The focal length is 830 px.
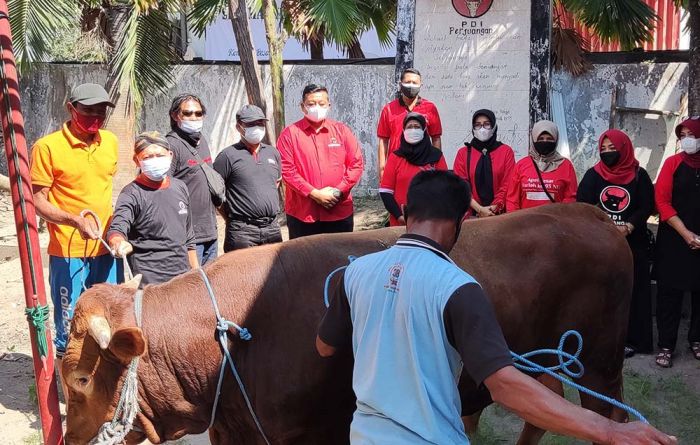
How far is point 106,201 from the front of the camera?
5297 millimetres

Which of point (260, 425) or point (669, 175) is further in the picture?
point (669, 175)

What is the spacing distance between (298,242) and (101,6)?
10.2 meters

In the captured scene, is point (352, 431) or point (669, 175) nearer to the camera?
point (352, 431)

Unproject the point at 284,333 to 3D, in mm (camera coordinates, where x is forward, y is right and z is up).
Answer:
(3555, -282, -477)

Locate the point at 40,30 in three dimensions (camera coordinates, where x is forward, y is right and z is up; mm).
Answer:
(11156, -4175, 2590)

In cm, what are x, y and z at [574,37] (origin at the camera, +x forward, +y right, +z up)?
(1166, 317, 261)

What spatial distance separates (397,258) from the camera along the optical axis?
2.62 m

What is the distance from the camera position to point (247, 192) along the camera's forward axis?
6004 millimetres

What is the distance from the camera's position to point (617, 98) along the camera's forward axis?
11570 millimetres

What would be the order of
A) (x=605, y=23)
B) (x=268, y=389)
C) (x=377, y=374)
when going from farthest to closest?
(x=605, y=23), (x=268, y=389), (x=377, y=374)

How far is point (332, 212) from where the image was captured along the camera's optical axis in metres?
6.32

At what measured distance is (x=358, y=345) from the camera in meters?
2.69

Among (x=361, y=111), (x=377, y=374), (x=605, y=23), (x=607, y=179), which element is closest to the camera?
(x=377, y=374)

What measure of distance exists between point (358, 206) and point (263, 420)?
8.83 meters

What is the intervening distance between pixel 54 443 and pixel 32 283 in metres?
0.83

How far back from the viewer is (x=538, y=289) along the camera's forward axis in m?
4.00

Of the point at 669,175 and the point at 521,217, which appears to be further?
the point at 669,175

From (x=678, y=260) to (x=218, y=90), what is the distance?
29.6 ft

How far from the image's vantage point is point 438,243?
2680mm

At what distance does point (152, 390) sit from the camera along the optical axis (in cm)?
353

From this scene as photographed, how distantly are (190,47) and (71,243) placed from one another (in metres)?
15.5

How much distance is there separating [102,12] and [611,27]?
7728 millimetres
